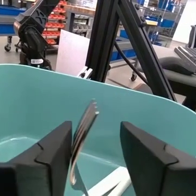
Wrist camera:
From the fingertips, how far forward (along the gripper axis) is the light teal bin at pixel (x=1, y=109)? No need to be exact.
5 in

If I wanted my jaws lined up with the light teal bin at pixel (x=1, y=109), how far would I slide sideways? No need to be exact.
5 in left

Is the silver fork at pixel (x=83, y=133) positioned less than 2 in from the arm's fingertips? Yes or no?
Yes

